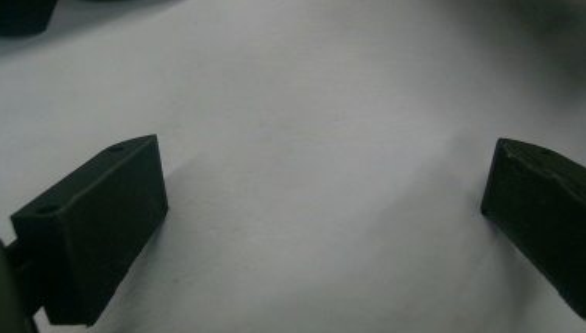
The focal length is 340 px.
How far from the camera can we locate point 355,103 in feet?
0.37

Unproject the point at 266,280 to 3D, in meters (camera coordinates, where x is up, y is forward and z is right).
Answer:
(-0.031, 0.092, -0.007)

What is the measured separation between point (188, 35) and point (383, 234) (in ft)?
0.32

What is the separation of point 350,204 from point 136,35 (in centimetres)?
9.9

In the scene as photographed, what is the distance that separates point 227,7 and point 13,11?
73 millimetres

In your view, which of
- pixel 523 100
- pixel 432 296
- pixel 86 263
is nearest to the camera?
pixel 86 263

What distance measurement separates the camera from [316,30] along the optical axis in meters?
0.12

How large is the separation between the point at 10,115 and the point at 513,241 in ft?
0.50

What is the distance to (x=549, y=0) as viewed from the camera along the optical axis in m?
0.13

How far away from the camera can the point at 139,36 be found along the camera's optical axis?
12.4 centimetres

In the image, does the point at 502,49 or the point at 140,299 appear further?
the point at 502,49

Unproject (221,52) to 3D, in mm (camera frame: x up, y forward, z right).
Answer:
(41, 121, -26)

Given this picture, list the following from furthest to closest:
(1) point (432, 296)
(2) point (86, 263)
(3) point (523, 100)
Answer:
(3) point (523, 100)
(1) point (432, 296)
(2) point (86, 263)

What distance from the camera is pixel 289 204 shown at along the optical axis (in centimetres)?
10.0

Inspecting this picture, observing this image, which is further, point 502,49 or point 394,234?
point 502,49

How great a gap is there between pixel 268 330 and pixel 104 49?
11.0 cm

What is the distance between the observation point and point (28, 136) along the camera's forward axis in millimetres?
109

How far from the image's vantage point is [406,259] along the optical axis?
94 mm

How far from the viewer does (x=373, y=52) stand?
0.399 ft

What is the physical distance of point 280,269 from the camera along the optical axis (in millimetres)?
93

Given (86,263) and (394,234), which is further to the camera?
(394,234)

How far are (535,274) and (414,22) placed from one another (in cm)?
9.5

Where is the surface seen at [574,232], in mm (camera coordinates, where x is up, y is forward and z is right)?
(-12, 61, 52)
